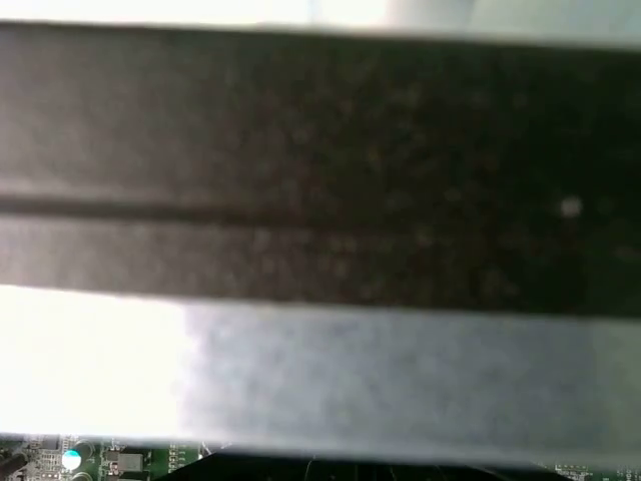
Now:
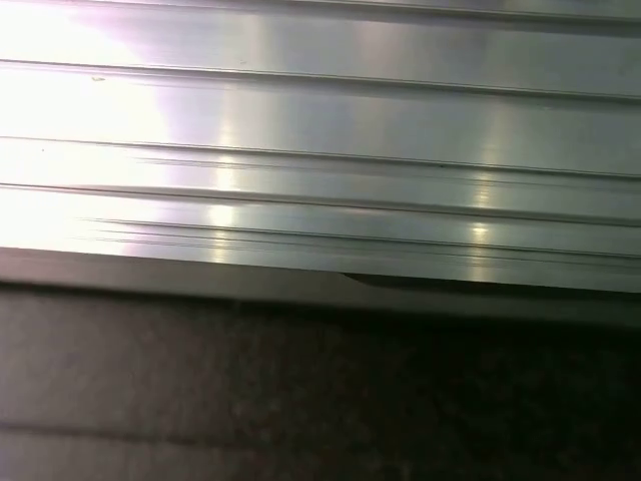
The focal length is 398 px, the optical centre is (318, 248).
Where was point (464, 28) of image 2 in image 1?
out of view
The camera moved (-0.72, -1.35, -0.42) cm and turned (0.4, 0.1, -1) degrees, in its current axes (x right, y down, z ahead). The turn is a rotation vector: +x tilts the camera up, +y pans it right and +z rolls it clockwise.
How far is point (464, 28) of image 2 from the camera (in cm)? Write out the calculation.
In image 1: out of view, so can't triangulate
Estimated depth: about 19.8 cm
